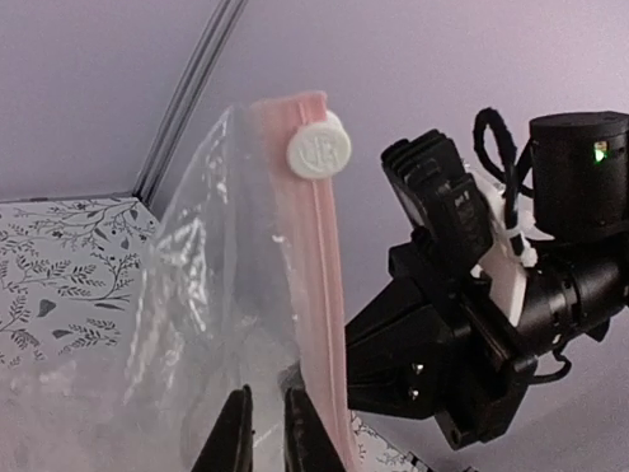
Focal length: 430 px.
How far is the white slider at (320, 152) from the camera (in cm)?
10.6
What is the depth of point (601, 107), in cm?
41.9
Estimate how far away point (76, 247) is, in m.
0.551
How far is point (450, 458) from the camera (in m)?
0.521
